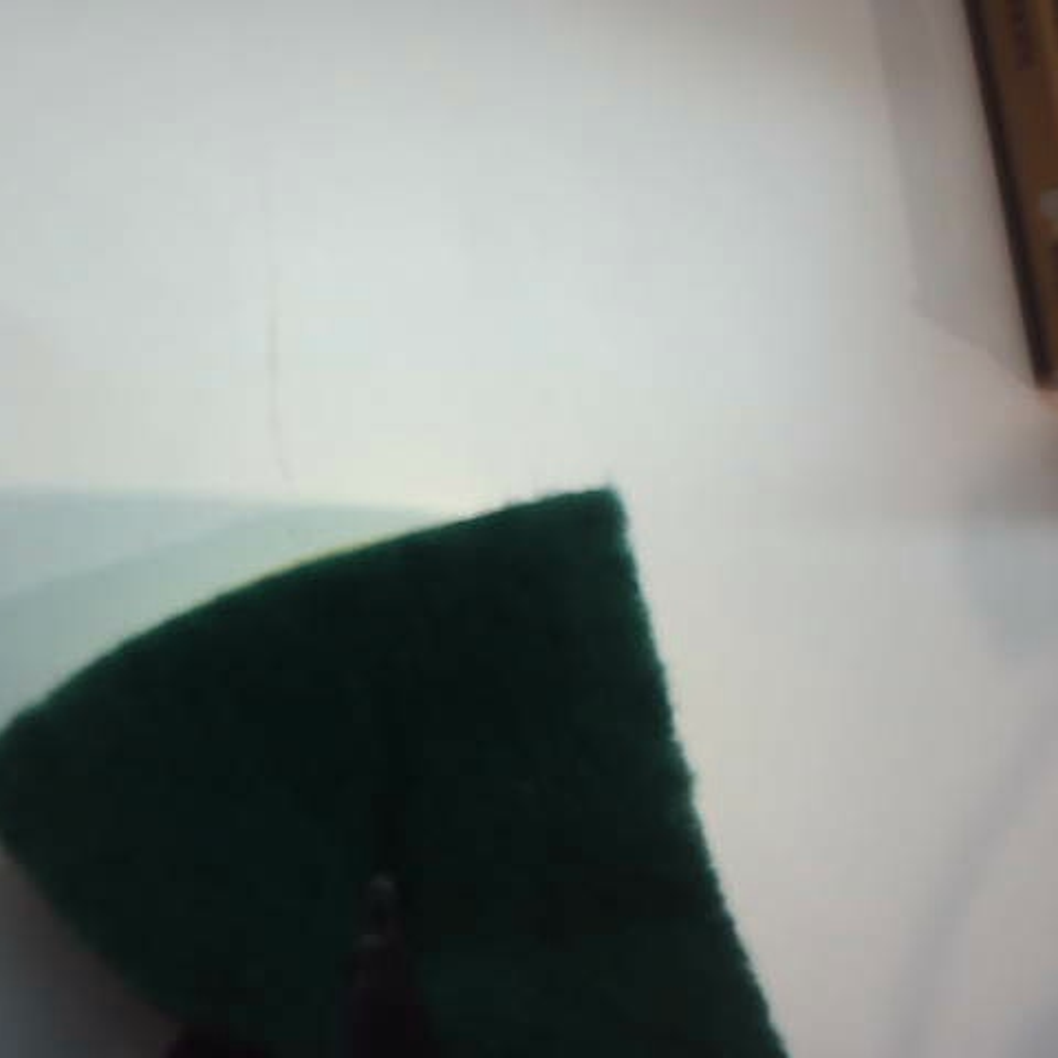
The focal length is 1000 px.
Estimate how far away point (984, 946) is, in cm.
15.6
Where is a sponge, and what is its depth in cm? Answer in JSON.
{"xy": [433, 710], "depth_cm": 9.6}
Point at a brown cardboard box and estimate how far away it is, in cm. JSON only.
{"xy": [1045, 49], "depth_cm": 18.6}
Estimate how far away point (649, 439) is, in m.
0.147
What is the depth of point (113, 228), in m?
0.119
